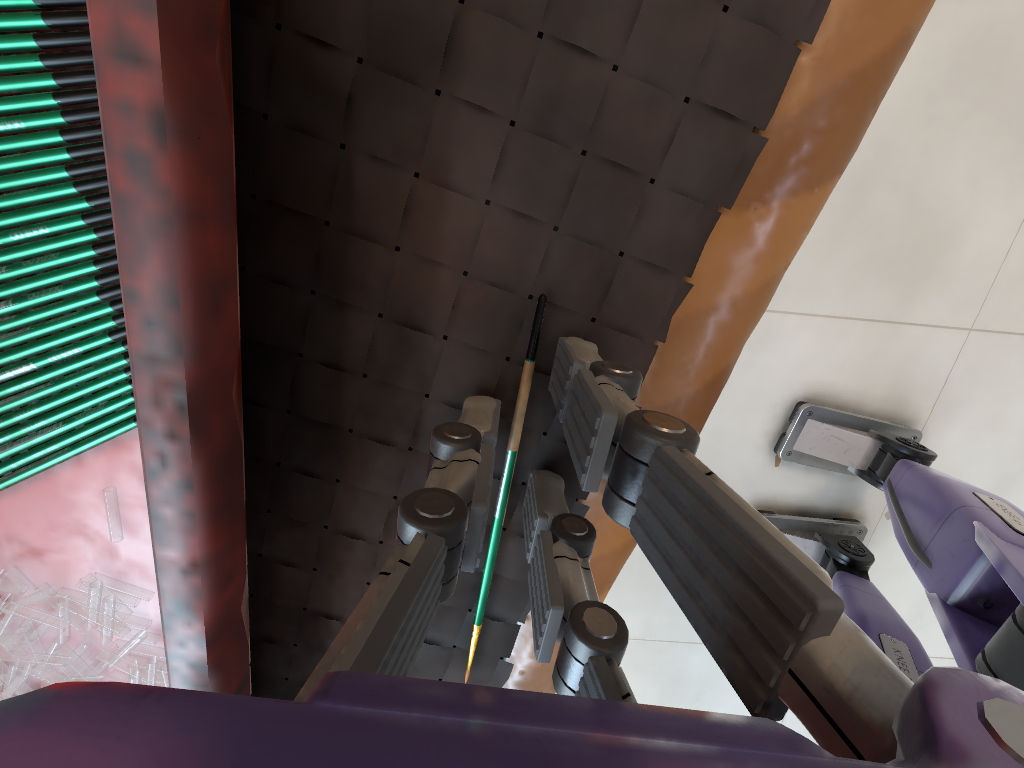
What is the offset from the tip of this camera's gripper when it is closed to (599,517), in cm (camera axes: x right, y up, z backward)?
(3.4, -3.3, -3.5)

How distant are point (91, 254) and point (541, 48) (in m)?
0.15

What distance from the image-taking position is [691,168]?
5.41 inches

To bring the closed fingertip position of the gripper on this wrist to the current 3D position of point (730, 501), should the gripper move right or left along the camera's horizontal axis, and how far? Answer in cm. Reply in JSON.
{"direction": "right", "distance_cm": 3.0}

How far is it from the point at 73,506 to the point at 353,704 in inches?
8.45

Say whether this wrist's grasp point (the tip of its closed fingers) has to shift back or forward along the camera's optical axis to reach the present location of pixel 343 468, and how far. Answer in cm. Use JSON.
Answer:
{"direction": "forward", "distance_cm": 2.9}

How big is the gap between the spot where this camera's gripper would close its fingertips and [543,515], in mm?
22

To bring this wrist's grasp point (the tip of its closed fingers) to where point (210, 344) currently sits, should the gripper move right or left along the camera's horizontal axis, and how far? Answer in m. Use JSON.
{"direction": "left", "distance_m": 0.059}

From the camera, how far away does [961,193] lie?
0.58m

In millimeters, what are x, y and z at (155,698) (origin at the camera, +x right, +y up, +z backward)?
(-22, -19, -27)

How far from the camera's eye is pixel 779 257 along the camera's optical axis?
147mm

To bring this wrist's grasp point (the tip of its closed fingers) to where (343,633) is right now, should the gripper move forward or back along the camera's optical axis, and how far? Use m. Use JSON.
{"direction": "back", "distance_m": 0.077}

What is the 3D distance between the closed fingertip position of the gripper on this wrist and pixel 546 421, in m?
0.03

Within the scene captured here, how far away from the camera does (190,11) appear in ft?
0.21

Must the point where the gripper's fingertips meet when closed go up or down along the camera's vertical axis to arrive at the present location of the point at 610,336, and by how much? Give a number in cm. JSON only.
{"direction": "up", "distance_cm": 4.0}

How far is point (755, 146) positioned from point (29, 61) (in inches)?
8.29

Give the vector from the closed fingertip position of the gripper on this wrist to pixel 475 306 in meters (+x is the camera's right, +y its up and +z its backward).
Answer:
(-0.015, 0.050, -0.006)

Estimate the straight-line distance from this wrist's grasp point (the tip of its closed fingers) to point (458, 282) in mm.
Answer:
62

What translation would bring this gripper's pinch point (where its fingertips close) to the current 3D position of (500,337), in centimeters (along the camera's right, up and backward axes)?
(-0.7, 4.0, -1.0)

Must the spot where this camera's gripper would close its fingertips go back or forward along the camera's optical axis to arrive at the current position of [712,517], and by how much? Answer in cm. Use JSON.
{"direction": "back", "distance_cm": 8.2}
